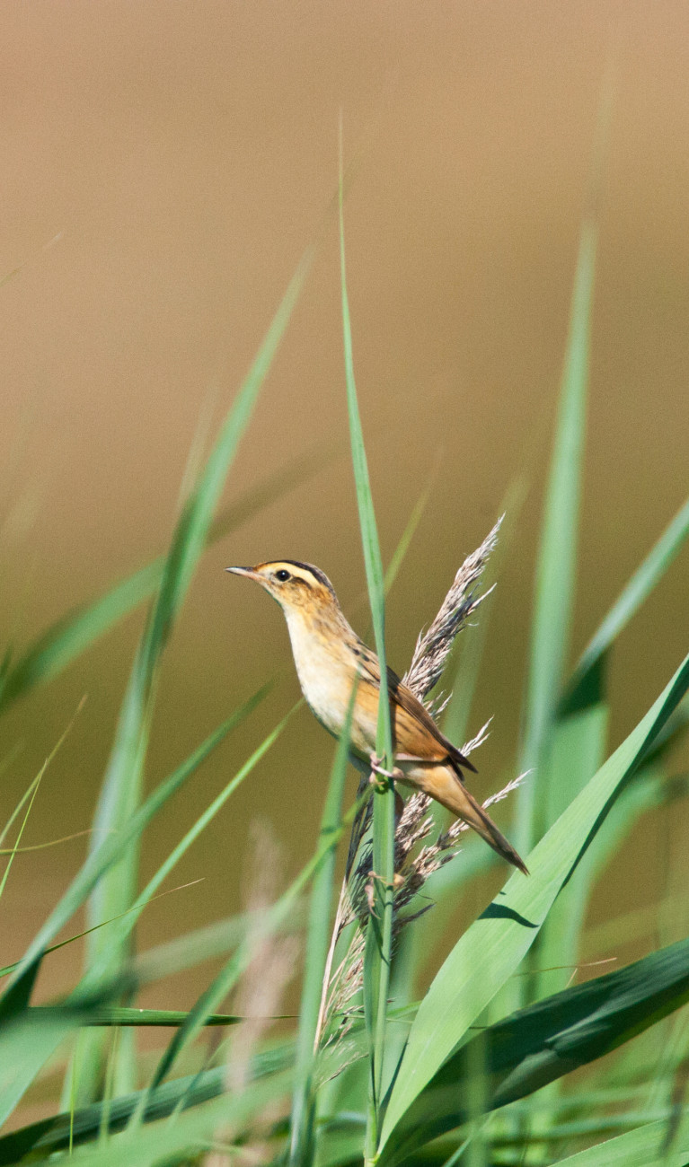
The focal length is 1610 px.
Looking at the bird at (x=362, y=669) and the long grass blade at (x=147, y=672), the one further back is the bird.
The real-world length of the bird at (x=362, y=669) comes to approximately 13.6 cm.
